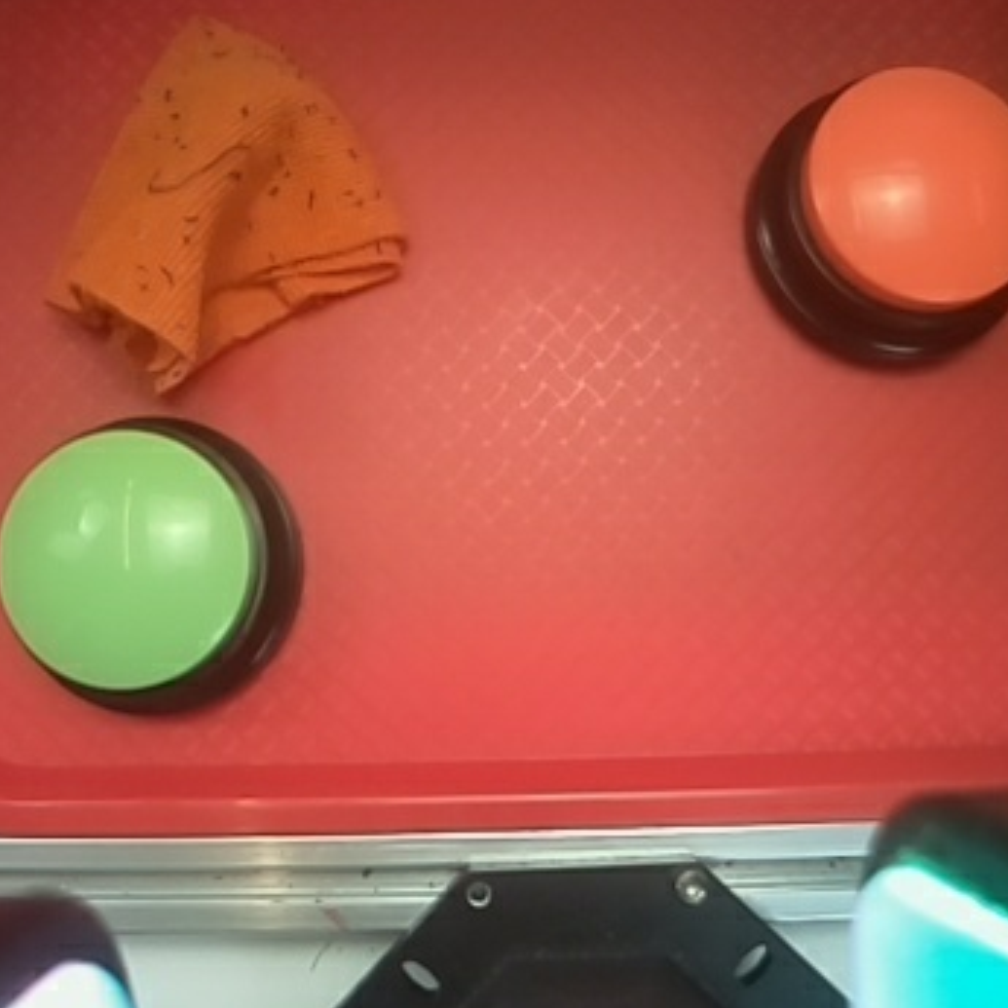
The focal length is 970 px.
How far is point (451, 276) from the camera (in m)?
0.302
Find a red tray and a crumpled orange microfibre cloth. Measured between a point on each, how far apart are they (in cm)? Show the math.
Red tray: pixel (582, 682), depth ≈ 29.7 cm
Crumpled orange microfibre cloth: pixel (223, 200), depth ≈ 27.4 cm
Gap across the image ≈ 17.5 cm
Depth gap = 29.7 - 27.4 = 2.3 cm
Total distance = sqrt(gap across the image^2 + depth gap^2) = sqrt(17.5^2 + 2.3^2) = 17.7 cm
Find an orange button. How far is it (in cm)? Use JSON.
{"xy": [915, 200], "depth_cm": 26.8}
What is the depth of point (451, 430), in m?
0.300
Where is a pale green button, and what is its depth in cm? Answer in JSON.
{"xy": [135, 556], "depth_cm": 26.1}
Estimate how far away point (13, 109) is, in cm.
30.4
